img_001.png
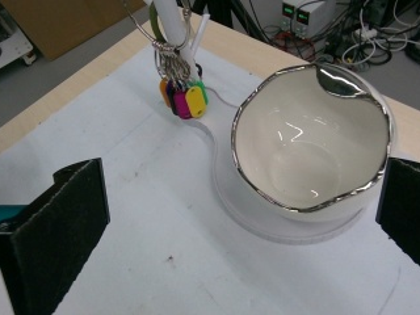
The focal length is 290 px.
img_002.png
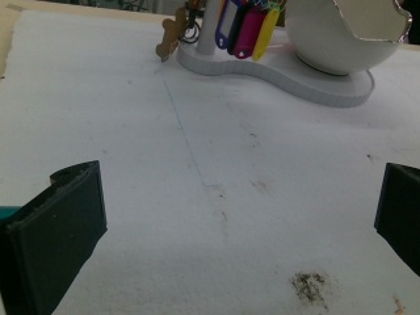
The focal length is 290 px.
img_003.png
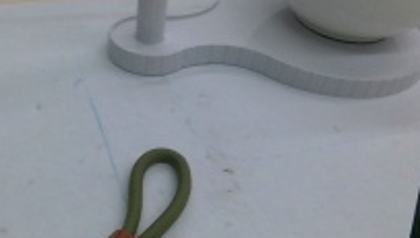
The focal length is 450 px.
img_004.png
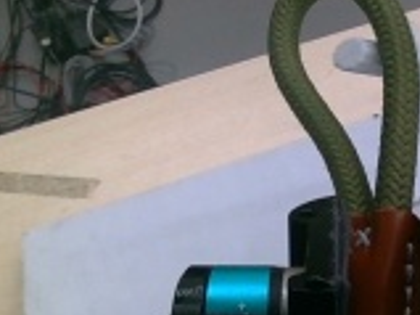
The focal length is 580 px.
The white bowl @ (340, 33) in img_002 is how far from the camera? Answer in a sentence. Relative to the camera, the white bowl @ (340, 33) in img_002 sits at a depth of 11.2in.
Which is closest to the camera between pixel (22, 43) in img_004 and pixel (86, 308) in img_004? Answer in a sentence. Depth-wise, of pixel (22, 43) in img_004 and pixel (86, 308) in img_004, the nearer is pixel (86, 308) in img_004.
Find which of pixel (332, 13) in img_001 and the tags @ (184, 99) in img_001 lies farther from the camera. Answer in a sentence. Between pixel (332, 13) in img_001 and the tags @ (184, 99) in img_001, the object deeper in the scene is pixel (332, 13) in img_001.
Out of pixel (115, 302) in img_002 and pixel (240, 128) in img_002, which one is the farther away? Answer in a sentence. Ranking pixel (115, 302) in img_002 and pixel (240, 128) in img_002 by depth, the farther comes out as pixel (240, 128) in img_002.
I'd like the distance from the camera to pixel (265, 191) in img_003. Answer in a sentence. From where the picture was taken, pixel (265, 191) in img_003 is about 9.7in away.
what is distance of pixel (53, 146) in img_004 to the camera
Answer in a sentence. Pixel (53, 146) in img_004 lies at roughly 14.0in from the camera.
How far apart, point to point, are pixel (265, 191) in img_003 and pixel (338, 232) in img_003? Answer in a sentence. A straight line from pixel (265, 191) in img_003 to pixel (338, 232) in img_003 would be 1.6in long.
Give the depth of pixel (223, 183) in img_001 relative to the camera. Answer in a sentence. The camera's distance to pixel (223, 183) in img_001 comes out to 12.1in.
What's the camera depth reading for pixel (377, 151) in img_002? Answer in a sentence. Relative to the camera, pixel (377, 151) in img_002 sits at a depth of 10.8in.
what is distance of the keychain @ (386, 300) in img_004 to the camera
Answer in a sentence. The keychain @ (386, 300) in img_004 has a depth from the camera of 3.3in.
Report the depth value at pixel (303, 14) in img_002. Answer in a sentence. From the look of it, pixel (303, 14) in img_002 is 11.9in from the camera.
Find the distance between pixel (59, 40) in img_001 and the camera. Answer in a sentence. Pixel (59, 40) in img_001 lies at roughly 65.2in from the camera.
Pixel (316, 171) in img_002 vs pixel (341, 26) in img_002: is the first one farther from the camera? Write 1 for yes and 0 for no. 0
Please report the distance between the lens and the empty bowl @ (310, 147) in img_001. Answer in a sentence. The distance between the lens and the empty bowl @ (310, 147) in img_001 is 11.5in.
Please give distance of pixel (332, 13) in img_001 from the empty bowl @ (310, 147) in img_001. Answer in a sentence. The actual distance between pixel (332, 13) in img_001 and the empty bowl @ (310, 147) in img_001 is close to 52.1in.
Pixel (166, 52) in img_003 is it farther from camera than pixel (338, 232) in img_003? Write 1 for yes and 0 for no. 1
